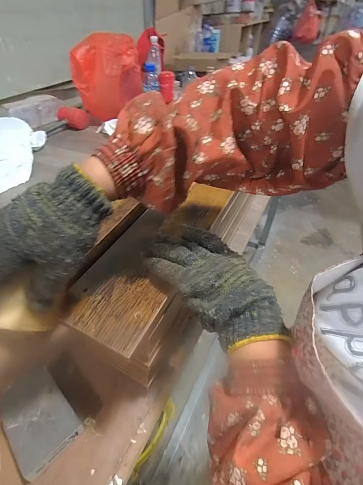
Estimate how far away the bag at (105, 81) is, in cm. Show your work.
Opposite edges: (105, 32), (105, 121)
Physical size ≈ 38.2 cm
Size in the image = 121 − 32 = 89 px
Focal length ≈ 260 px
Distance from the camera = focal length × physical size / size in the image = 260 × 38.2 / 89 = 111.6 cm
